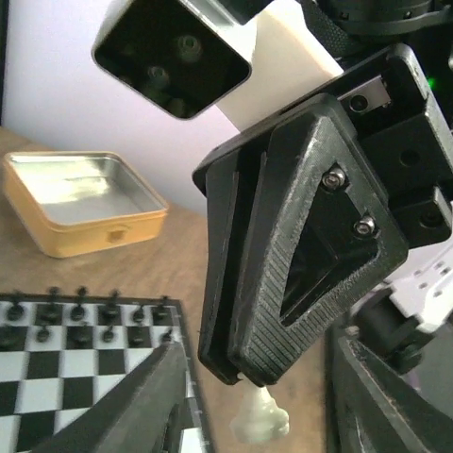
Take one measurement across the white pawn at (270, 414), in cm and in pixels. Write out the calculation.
Actual size ≈ 1.4 cm
Endpoints: (240, 408), (288, 418)
Apparent size = sqrt((288 - 240)^2 + (418 - 408)^2) = 49 px
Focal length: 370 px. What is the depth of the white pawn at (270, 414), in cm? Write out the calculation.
Distance from the camera = focal length * actual size / apparent size = 370 * 1.4 / 49 = 10.6 cm
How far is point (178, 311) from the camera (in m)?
0.484
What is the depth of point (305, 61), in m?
0.135
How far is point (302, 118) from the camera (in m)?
0.114
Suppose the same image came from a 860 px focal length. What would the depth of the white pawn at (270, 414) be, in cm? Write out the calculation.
Distance from the camera = focal length * actual size / apparent size = 860 * 1.4 / 49 = 24.6 cm
